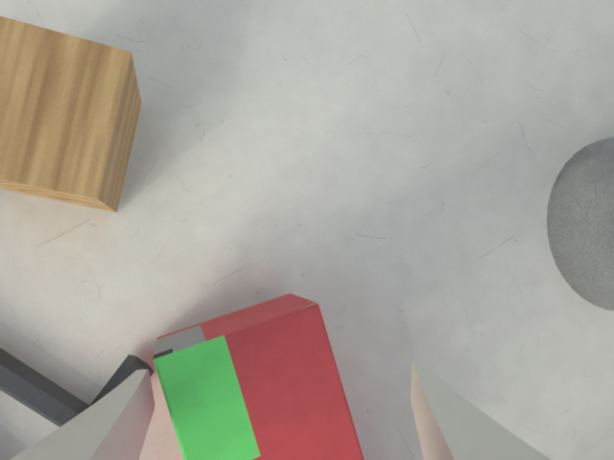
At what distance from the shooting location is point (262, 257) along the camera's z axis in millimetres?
183

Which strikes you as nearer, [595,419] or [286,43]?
[286,43]

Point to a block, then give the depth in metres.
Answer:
(65,116), 0.126 metres

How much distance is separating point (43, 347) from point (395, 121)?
0.144 m

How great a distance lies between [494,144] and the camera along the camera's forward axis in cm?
20.8

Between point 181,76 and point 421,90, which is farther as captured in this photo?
point 421,90

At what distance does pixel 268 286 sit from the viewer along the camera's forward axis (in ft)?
0.601

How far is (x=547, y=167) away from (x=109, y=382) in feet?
0.600

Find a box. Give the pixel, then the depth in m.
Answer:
(257, 386), 0.143 m

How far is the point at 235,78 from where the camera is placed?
183 millimetres

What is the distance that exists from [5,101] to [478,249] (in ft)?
0.539

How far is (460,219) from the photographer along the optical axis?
0.667ft

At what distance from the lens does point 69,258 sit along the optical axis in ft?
0.550

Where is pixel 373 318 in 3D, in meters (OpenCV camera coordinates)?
(0.024, 0.033, 0.193)

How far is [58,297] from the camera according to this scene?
166mm

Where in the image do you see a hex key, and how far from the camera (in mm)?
[51, 393], 158 mm

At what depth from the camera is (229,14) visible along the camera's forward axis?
0.603ft

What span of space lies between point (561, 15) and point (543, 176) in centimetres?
6.9

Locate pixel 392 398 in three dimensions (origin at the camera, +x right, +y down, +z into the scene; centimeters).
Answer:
(3.2, 6.2, 19.3)
